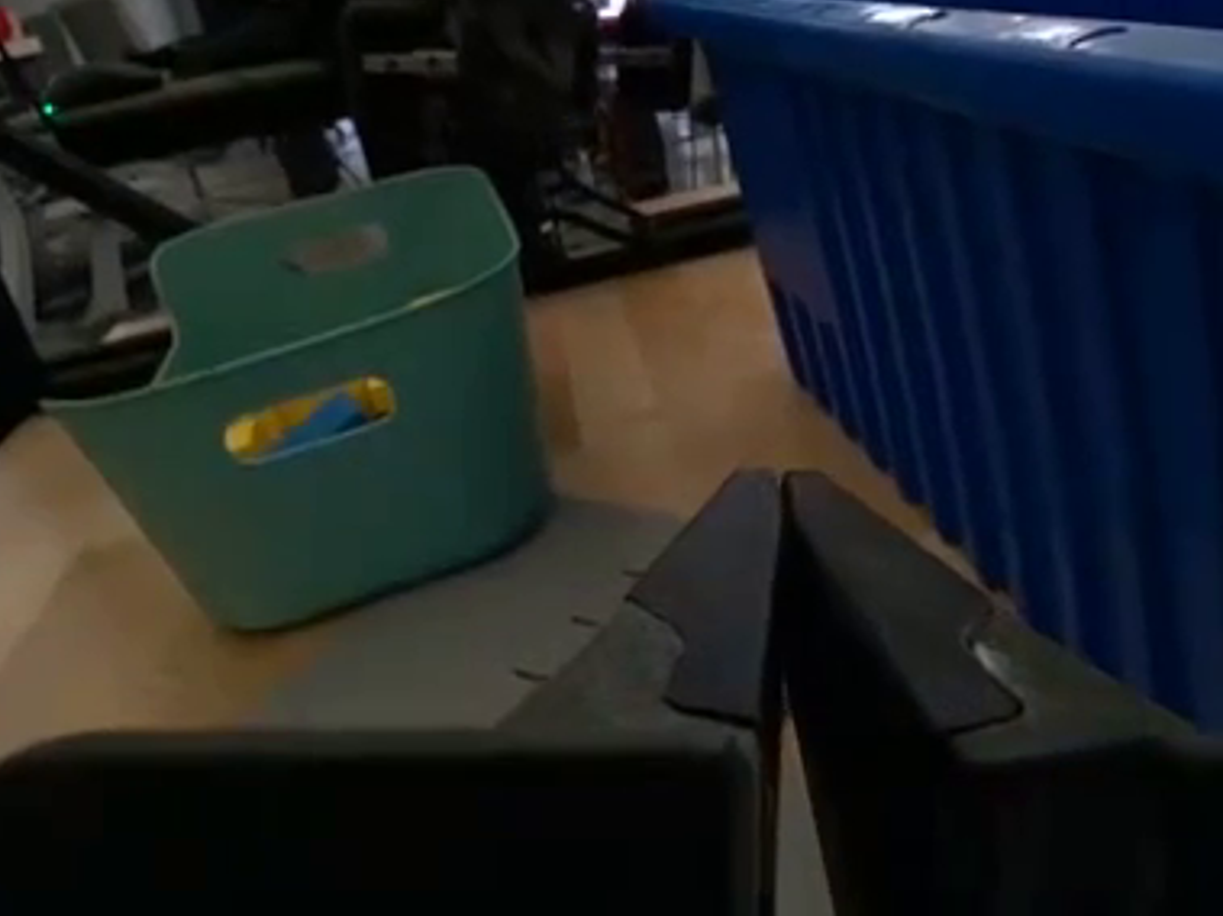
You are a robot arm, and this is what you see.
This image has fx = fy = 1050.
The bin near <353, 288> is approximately 160 millimeters in width.
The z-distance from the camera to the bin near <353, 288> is 567 millimeters.
